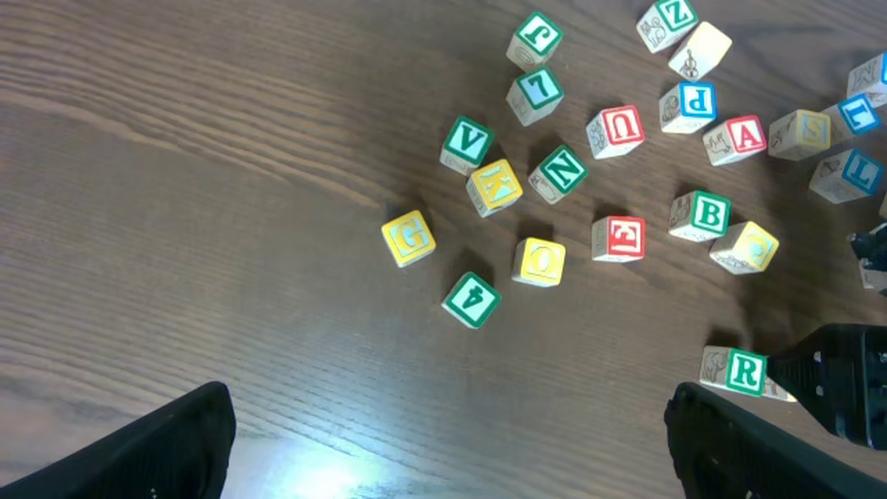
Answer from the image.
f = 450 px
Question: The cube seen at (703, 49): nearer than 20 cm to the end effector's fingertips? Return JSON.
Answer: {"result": false}

